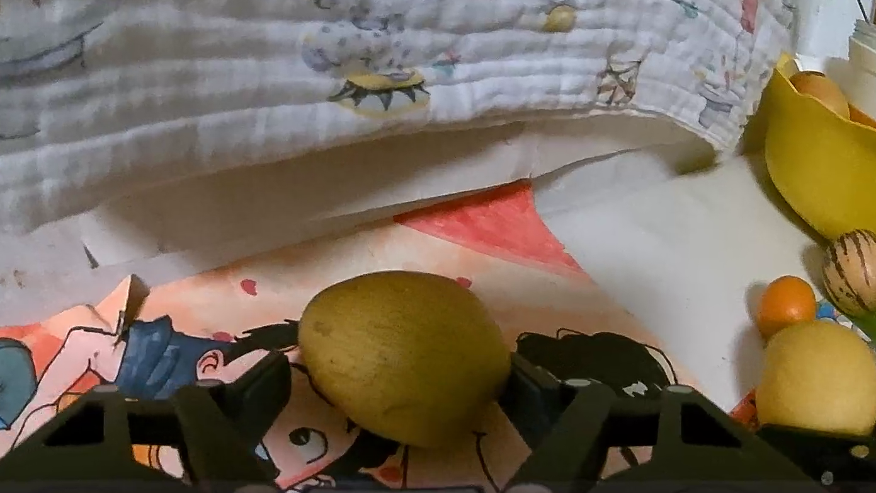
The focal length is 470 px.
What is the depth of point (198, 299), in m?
0.190
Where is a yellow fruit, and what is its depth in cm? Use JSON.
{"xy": [407, 352], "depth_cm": 12.4}
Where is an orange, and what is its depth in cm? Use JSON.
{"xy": [788, 298], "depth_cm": 16.3}
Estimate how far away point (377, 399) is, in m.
0.124
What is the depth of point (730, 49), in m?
0.191
